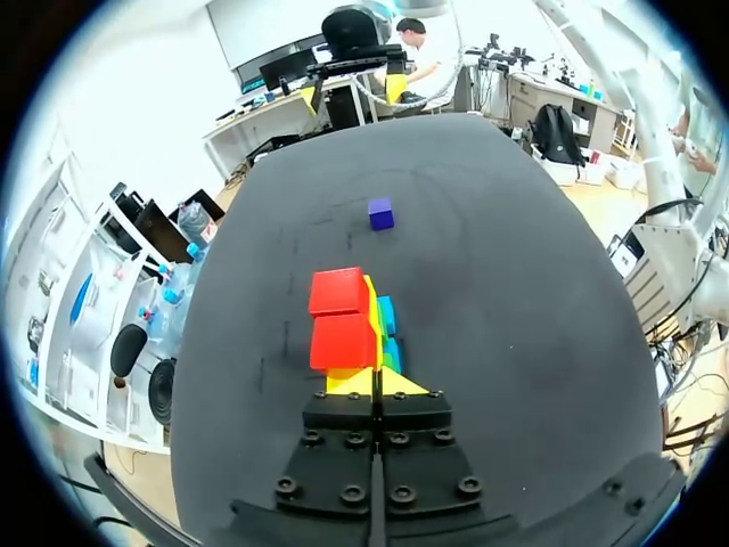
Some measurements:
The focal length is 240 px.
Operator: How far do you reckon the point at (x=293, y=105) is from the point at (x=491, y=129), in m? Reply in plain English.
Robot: Going straight from the point at (x=293, y=105) to the point at (x=491, y=129) covers 2.838 m.
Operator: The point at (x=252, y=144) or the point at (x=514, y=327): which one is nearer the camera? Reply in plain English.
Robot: Between the point at (x=252, y=144) and the point at (x=514, y=327), the lens is nearest to the point at (x=514, y=327).
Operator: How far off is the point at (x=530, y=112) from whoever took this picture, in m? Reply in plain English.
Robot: Relative to the camera, the point at (x=530, y=112) sits at a depth of 1.219 m.
